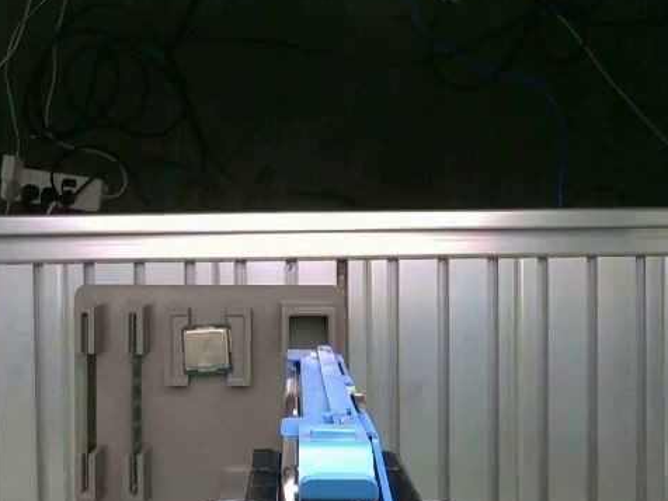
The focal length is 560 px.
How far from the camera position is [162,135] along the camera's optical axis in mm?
1248

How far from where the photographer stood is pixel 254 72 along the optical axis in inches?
49.68

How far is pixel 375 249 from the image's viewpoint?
441 mm

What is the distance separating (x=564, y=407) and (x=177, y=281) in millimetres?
324

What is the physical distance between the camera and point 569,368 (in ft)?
1.49

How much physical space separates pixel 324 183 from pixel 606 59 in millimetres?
718

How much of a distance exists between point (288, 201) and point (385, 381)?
0.87m

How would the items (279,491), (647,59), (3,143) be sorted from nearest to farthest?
(279,491) < (3,143) < (647,59)

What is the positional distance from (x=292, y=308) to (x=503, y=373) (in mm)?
179

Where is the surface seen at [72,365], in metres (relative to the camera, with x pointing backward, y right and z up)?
(-0.422, -0.206, -0.091)

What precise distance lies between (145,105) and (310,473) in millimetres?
1263

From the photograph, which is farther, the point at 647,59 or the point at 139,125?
the point at 647,59

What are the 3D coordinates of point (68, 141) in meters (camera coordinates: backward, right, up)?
(-1.233, -0.609, 0.251)

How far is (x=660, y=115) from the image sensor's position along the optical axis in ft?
4.39

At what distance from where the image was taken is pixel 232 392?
421 millimetres

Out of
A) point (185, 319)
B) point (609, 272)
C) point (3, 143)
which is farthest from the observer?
point (3, 143)

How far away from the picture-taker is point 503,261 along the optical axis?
1.472 ft

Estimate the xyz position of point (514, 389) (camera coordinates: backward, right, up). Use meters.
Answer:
(-0.450, 0.143, -0.111)

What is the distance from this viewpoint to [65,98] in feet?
4.04

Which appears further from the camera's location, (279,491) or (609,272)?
(609,272)

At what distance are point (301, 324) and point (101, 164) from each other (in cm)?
99.1

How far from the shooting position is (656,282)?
45.9 centimetres

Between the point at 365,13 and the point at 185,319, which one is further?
the point at 365,13
